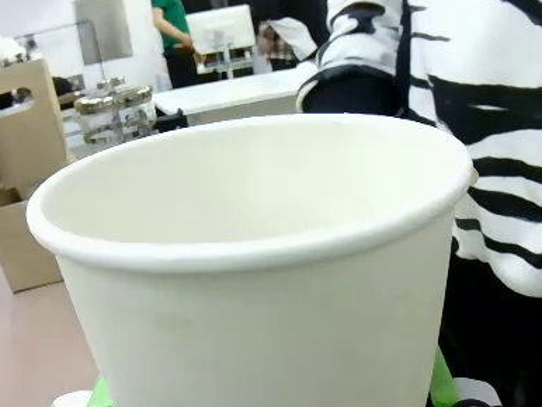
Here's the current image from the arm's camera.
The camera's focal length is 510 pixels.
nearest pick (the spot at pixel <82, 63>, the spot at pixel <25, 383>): The spot at pixel <25, 383>.
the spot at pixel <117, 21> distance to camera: 5.9 m.
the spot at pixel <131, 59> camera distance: 6.1 m.
